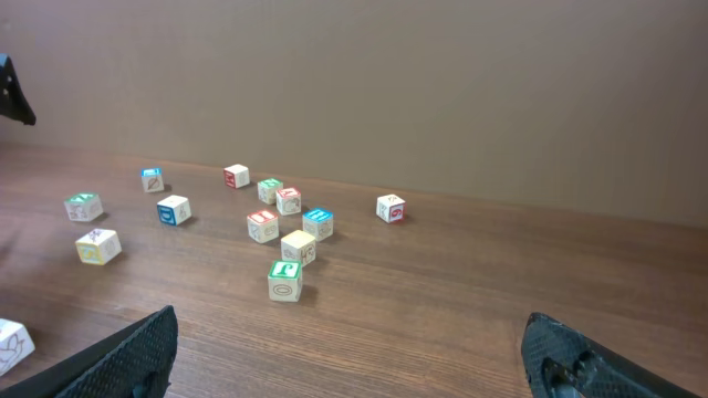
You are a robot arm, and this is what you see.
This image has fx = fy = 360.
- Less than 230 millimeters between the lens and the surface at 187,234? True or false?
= false
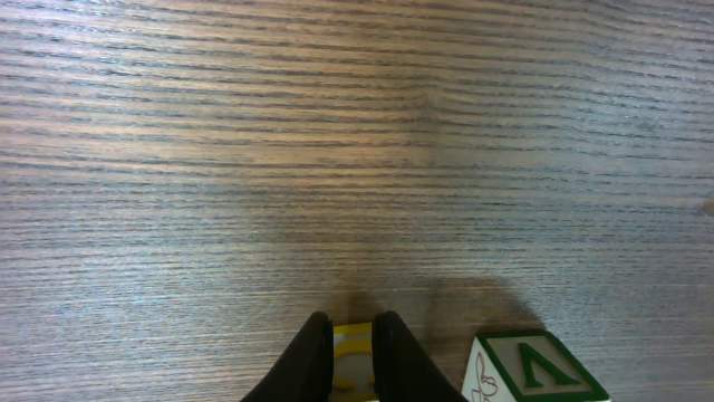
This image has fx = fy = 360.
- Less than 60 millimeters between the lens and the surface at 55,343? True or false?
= false
